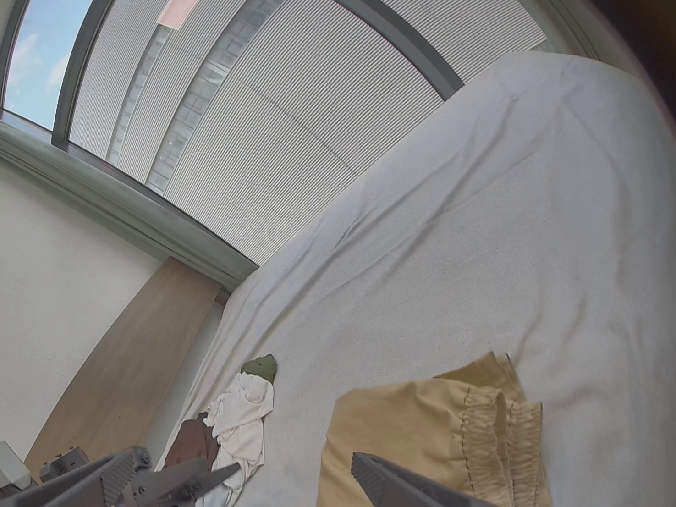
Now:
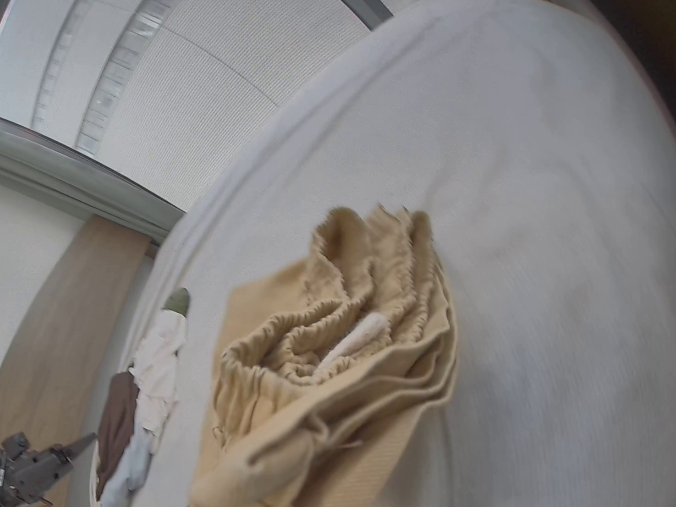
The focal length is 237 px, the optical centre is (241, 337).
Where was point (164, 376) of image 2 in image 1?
[251, 440]
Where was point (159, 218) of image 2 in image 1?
[232, 269]
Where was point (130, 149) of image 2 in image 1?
[211, 201]
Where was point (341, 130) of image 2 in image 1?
[438, 233]
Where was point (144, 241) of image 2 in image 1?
[215, 288]
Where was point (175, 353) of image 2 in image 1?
[262, 419]
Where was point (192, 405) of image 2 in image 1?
[282, 474]
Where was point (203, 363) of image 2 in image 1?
[296, 437]
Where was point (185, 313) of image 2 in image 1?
[272, 381]
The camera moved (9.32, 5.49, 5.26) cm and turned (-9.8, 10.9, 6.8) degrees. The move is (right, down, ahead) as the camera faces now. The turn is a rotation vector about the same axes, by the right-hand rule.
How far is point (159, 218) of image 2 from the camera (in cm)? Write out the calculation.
In image 1: (232, 269)
Lens distortion: too large to triangulate
Depth by eye: about 122.3 cm
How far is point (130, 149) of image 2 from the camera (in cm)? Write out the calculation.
In image 1: (211, 201)
Lens distortion: too large to triangulate
Depth by eye: about 96.6 cm
